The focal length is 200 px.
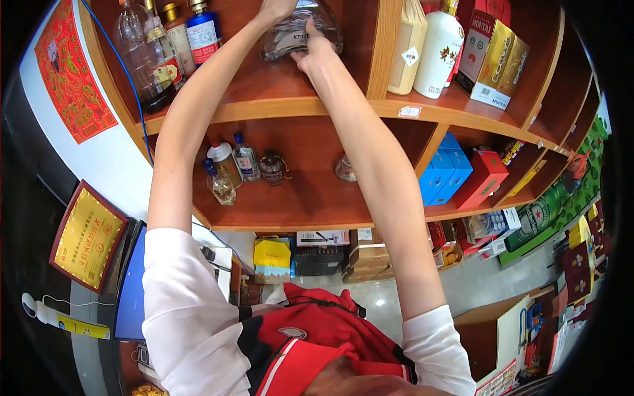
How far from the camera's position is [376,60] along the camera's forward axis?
0.24 metres

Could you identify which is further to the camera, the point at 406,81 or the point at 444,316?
the point at 406,81

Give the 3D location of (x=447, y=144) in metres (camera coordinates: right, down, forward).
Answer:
(0.523, -0.157, 0.612)

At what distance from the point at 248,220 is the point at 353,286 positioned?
1220 mm

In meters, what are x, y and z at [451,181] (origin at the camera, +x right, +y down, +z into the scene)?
(0.520, -0.016, 0.597)

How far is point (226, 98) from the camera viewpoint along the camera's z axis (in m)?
0.30

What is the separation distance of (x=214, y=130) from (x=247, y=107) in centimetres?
44.3

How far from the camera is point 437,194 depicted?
0.68 metres

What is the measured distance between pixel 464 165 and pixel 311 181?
1.943 feet

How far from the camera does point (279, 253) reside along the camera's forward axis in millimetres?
1280

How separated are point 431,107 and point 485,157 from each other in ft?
1.67

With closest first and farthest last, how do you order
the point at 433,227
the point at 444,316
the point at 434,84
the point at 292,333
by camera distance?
the point at 444,316 < the point at 292,333 < the point at 434,84 < the point at 433,227

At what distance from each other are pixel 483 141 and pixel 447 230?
0.65 m

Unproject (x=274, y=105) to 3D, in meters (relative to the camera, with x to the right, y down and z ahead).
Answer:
(-0.052, -0.129, 0.302)

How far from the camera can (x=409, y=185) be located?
221 mm

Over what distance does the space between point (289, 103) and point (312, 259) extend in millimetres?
1007

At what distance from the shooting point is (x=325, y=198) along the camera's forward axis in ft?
2.48

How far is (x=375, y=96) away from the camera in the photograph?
28.9 centimetres

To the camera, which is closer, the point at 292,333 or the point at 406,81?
the point at 292,333

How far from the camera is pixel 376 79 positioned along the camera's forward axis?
0.866 ft

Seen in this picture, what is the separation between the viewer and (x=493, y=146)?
2.177ft

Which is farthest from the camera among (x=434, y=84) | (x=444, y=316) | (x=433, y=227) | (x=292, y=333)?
(x=433, y=227)
